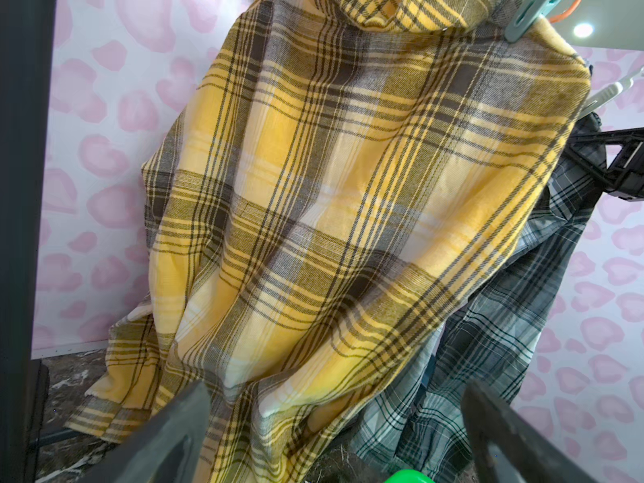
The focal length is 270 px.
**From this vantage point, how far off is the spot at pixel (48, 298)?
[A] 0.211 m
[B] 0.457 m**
[B]

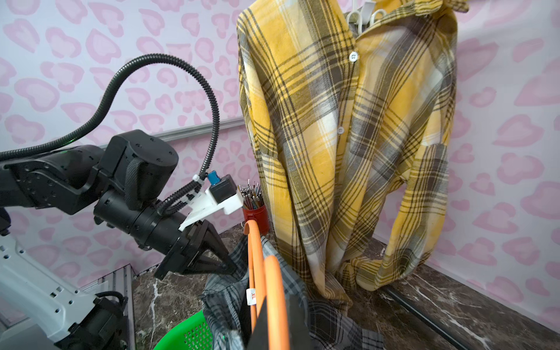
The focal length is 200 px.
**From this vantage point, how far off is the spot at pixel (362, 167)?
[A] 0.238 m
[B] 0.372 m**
[B]

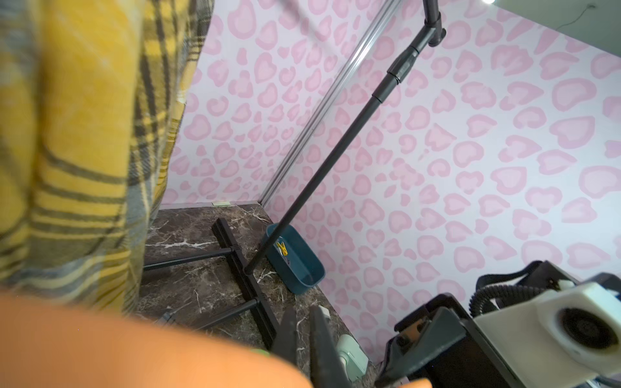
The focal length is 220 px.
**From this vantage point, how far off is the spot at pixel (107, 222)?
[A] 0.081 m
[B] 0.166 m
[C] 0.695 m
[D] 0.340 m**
[A]

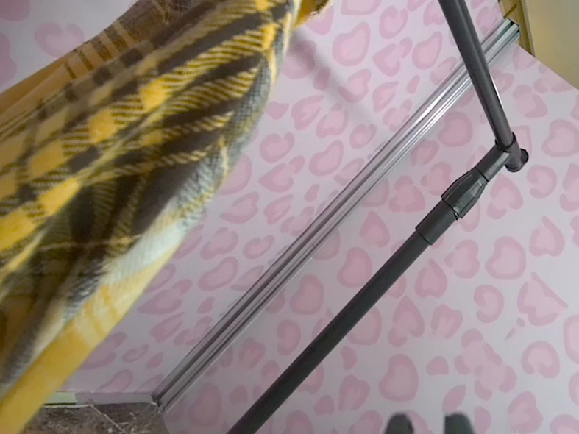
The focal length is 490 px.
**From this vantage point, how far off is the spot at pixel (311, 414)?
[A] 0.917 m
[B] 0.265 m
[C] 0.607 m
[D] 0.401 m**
[A]

